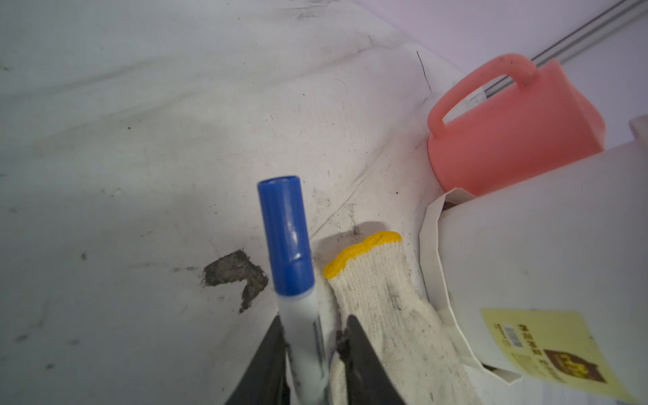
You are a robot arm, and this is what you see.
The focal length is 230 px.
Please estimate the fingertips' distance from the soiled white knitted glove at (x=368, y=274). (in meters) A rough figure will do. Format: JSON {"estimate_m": 0.07}
